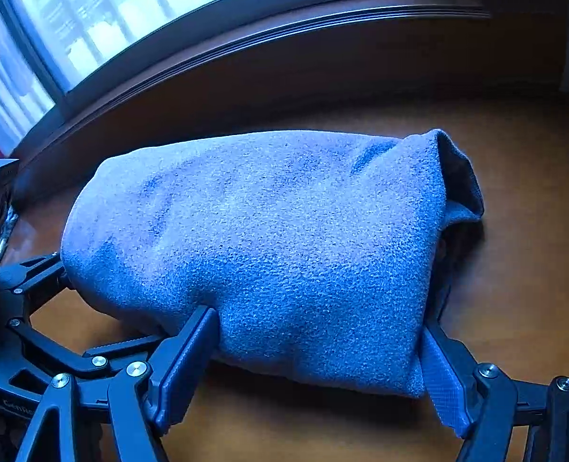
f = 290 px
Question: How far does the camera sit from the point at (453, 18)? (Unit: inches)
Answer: 7.1 inches

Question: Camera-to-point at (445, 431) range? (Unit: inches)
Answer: 4.3 inches

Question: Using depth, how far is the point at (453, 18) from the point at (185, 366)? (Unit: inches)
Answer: 12.4 inches

